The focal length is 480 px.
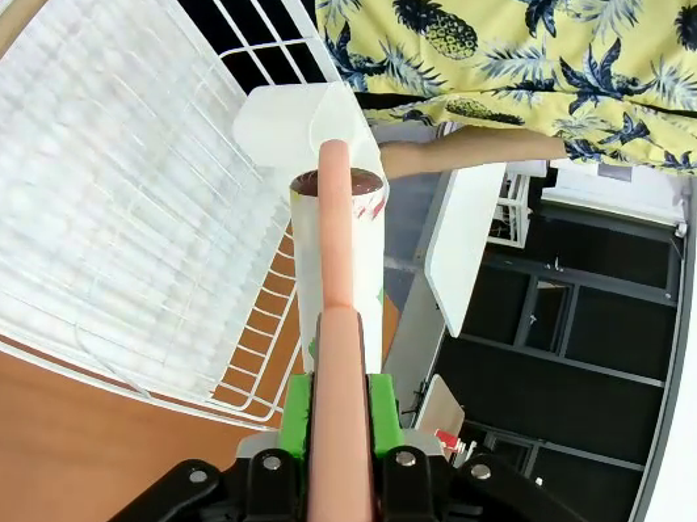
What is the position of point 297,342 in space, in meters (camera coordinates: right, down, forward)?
(-0.076, 0.123, 0.703)

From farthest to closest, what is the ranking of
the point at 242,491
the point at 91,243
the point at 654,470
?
the point at 654,470 → the point at 91,243 → the point at 242,491

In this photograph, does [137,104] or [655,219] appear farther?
[655,219]

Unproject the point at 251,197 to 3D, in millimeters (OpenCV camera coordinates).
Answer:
(-113, -75, 544)

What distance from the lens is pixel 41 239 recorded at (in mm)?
316

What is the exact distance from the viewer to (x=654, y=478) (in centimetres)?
369.1

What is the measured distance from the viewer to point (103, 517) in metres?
0.403

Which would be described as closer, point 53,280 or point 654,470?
point 53,280

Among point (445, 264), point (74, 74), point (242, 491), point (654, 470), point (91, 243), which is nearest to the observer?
point (242, 491)

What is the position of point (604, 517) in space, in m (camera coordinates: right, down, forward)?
(2.666, 2.613, 3.905)

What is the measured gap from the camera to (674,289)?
4392 mm

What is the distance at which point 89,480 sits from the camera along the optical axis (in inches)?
15.18

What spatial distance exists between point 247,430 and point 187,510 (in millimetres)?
579

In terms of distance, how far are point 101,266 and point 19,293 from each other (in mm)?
83

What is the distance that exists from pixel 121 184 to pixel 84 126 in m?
0.065

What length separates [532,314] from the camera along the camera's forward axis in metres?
4.977

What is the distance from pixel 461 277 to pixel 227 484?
1382mm

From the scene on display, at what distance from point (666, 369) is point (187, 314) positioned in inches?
205.04

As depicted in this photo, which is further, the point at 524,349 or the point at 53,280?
the point at 524,349

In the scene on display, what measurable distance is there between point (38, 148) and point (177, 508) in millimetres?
322

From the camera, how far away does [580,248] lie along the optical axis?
498.3 centimetres

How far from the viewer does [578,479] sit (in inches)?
163.64

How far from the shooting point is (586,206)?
4.965 meters
